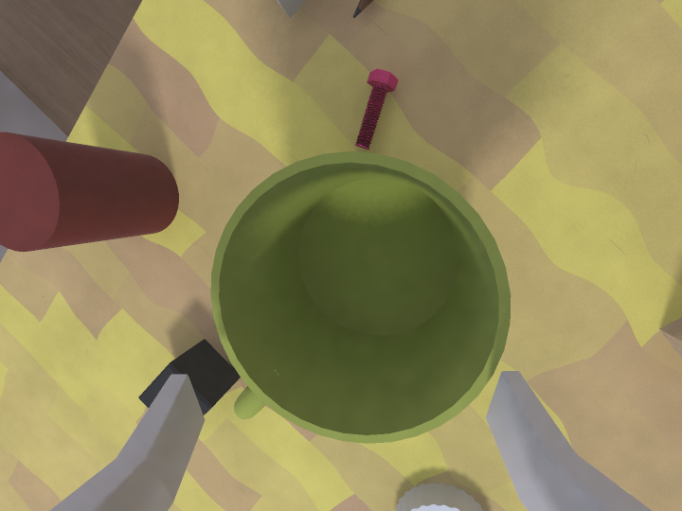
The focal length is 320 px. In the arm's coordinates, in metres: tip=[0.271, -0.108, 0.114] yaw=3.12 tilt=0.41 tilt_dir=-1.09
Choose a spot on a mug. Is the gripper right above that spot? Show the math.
Mug: at (359, 298)
Spot straight below the gripper: (377, 296)
Gap right in the picture ≈ -0.010 m
Gap up in the picture ≈ -0.001 m
Picture right, in the arm's axes = (cos(yaw), sin(yaw)) = (cos(3.12), sin(3.12)) = (-1.000, 0.022)
Picture up, in the arm's axes = (-sin(yaw), cos(yaw)) = (-0.022, -1.000)
Move = gap right × picture right + gap up × picture up = -0.010 × (-1.000, 0.022) + (-0.001) × (-0.022, -1.000) = (0.010, 0.001) m
Goal = tip + move = (0.271, -0.108) + (0.010, 0.001) = (0.281, -0.107) m
Length of the move = √(0.010² + 0.001²) = 0.010 m
Lined up (within 0.02 m)? 0.010 < 0.02, so yes
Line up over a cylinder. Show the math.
Cylinder: at (79, 193)
Spot straight below the gripper: (377, 296)
Gap right in the picture ≈ -0.120 m
Gap up in the picture ≈ 0.057 m
Picture right, in the arm's axes = (cos(yaw), sin(yaw)) = (cos(3.12), sin(3.12)) = (-1.000, 0.022)
Picture up, in the arm's axes = (-sin(yaw), cos(yaw)) = (-0.022, -1.000)
Move = gap right × picture right + gap up × picture up = -0.120 × (-1.000, 0.022) + 0.057 × (-0.022, -1.000) = (0.119, -0.060) m
Goal = tip + move = (0.271, -0.108) + (0.119, -0.060) = (0.390, -0.168) m
Length of the move = √(0.119² + (-0.060)²) = 0.133 m
Lined up to begin with (within 0.02 m)? 0.133 ≥ 0.02, so no
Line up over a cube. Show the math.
Cube: at (202, 375)
Spot straight below the gripper: (377, 296)
Gap right in the picture ≈ -0.099 m
Gap up in the picture ≈ -0.046 m
Picture right, in the arm's axes = (cos(yaw), sin(yaw)) = (cos(3.12), sin(3.12)) = (-1.000, 0.022)
Picture up, in the arm's axes = (-sin(yaw), cos(yaw)) = (-0.022, -1.000)
Move = gap right × picture right + gap up × picture up = -0.099 × (-1.000, 0.022) + (-0.046) × (-0.022, -1.000) = (0.100, 0.044) m
Goal = tip + move = (0.271, -0.108) + (0.100, 0.044) = (0.371, -0.064) m
Length of the move = √(0.100² + 0.044²) = 0.109 m
Lined up to begin with (within 0.02 m)? 0.109 ≥ 0.02, so no
